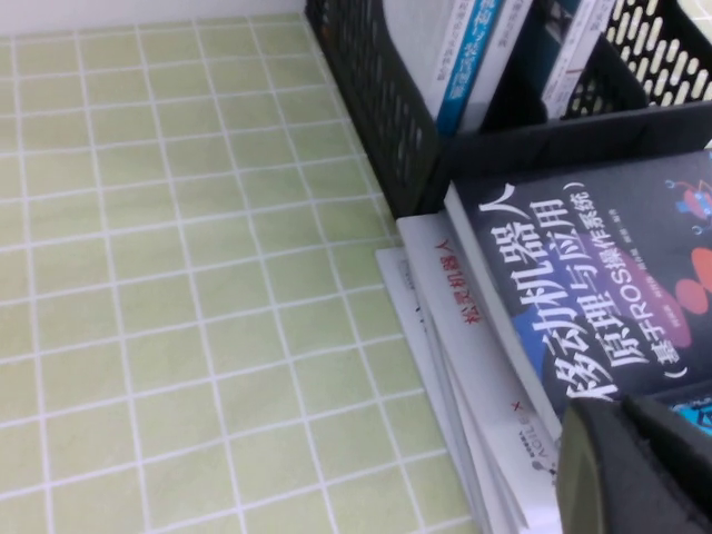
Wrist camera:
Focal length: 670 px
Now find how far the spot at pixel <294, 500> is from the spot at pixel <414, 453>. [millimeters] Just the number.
79

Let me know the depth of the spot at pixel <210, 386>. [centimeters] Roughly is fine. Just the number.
42

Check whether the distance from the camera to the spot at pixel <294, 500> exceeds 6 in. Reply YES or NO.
YES

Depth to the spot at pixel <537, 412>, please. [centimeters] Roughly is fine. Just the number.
38

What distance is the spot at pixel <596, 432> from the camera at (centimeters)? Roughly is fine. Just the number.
10

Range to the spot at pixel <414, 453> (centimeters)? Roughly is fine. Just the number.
42

